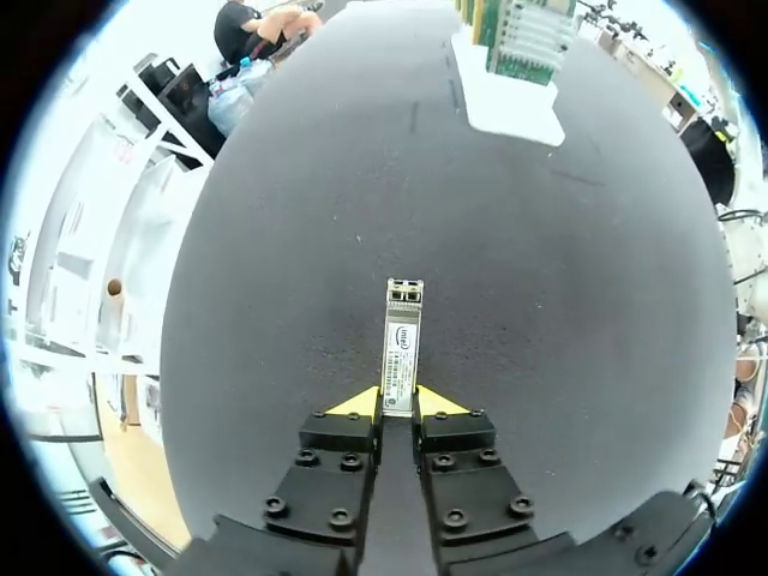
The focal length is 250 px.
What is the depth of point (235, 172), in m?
0.163
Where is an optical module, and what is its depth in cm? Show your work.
Location: (400, 347)
Edges: (383, 347), (417, 349)
Apparent size = √((417 - 383)² + (349 - 347)²) = 34 px
True size ≈ 1.4 cm
Distance = focal length · true size / apparent size = 250 · 1.4 / 34 = 10.3 cm
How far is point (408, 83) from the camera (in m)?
0.171
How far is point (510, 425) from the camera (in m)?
0.109
